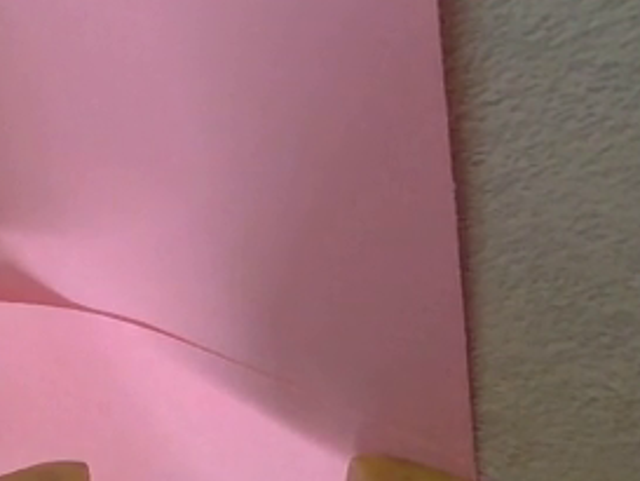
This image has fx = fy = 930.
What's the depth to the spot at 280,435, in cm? 10.0 cm
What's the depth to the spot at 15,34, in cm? 10.5 cm
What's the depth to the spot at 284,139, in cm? 8.5 cm
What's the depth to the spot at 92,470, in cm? 12.8 cm
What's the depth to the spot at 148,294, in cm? 10.5 cm
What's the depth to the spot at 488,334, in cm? 7.9 cm
